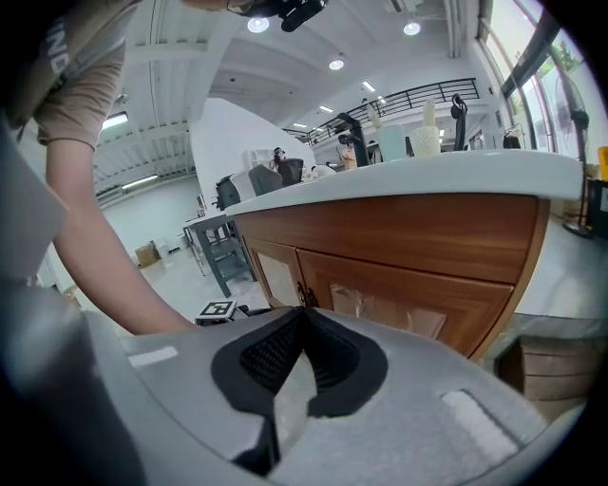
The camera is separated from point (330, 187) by 5 inches.
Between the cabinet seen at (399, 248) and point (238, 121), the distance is 177 inches.
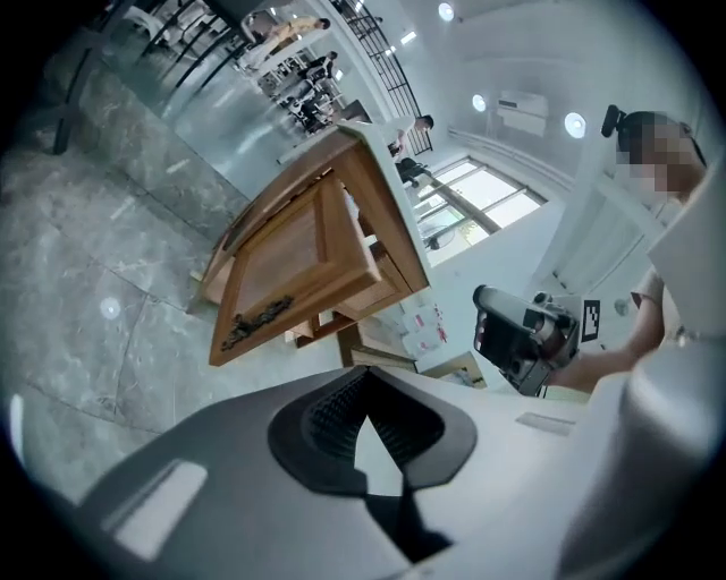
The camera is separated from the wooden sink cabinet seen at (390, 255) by 19 inches.
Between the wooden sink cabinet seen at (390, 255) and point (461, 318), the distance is 105 inches.
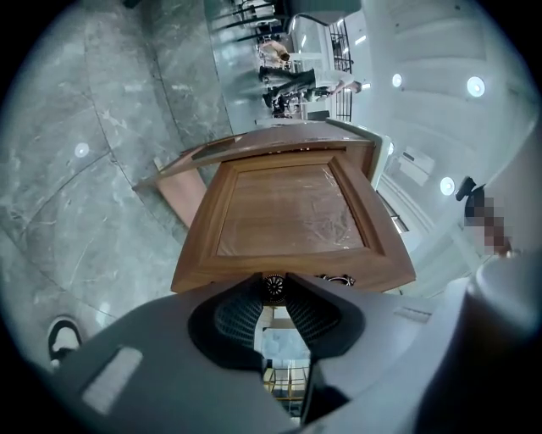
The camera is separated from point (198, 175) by 20 inches.
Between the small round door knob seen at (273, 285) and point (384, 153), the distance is 13 inches.
